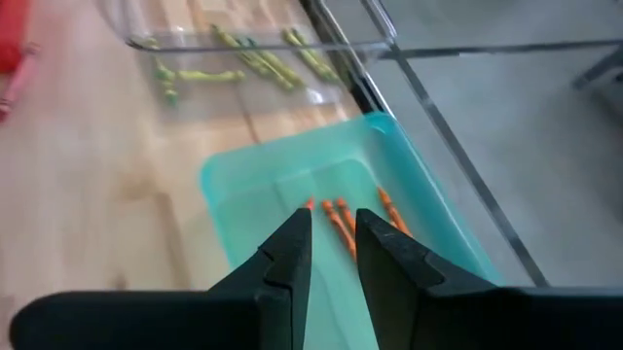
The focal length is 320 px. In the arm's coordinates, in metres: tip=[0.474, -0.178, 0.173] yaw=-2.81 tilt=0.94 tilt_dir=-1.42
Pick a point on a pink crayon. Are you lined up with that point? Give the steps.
Pink crayon: at (24, 72)
Where the gripper would land if lowered straight down: (269, 308)
Gap right in the picture: about -0.241 m
Gap up in the picture: about 0.189 m
Picture right, in the arm's axes = (cos(yaw), sin(yaw)) = (cos(-2.81), sin(-2.81)) = (-0.946, -0.326)
Picture up, in the arm's axes = (-sin(yaw), cos(yaw)) = (0.326, -0.946)
Move = gap right * picture right + gap up * picture up = -0.241 * (-0.946, -0.326) + 0.189 * (0.326, -0.946) = (0.290, -0.100) m
New position = tip + move = (0.474, -0.178) + (0.290, -0.100) = (0.764, -0.278) m
Distance to move = sqrt(0.290^2 + (-0.100)^2) = 0.307 m
Lined up (within 0.02 m)? 0.307 >= 0.02, so no
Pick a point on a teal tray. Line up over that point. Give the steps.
Teal tray: at (327, 163)
Where the gripper would land if lowered straight down: (269, 308)
Gap right in the picture: about 0.049 m
Gap up in the picture: about 0.141 m
Picture right, in the arm's axes = (cos(yaw), sin(yaw)) = (cos(-2.81), sin(-2.81)) = (-0.946, -0.326)
Picture up, in the arm's axes = (-sin(yaw), cos(yaw)) = (0.326, -0.946)
Move = gap right * picture right + gap up * picture up = 0.049 * (-0.946, -0.326) + 0.141 * (0.326, -0.946) = (0.000, -0.149) m
New position = tip + move = (0.474, -0.178) + (0.000, -0.149) = (0.474, -0.327) m
Distance to move = sqrt(0.000^2 + (-0.149)^2) = 0.149 m
Lined up before the move (within 0.02 m)? 0.149 >= 0.02, so no
